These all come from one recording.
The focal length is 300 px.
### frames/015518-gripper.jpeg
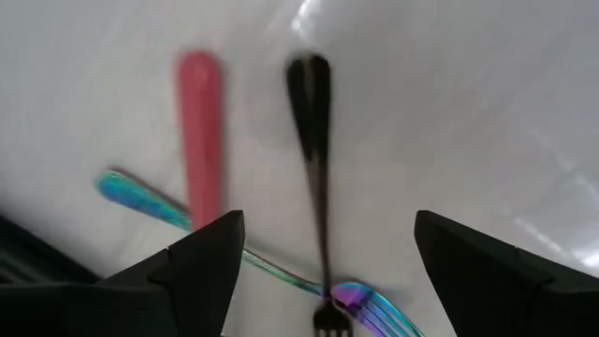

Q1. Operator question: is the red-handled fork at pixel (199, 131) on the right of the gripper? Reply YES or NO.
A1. NO

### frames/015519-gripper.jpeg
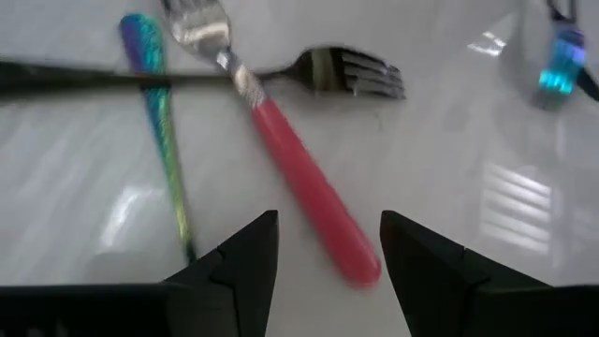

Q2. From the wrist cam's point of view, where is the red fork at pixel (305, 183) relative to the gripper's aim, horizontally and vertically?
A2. left by 9 mm and up by 0 mm

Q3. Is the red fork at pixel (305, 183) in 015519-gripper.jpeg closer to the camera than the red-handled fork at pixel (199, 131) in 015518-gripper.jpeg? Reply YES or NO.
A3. YES

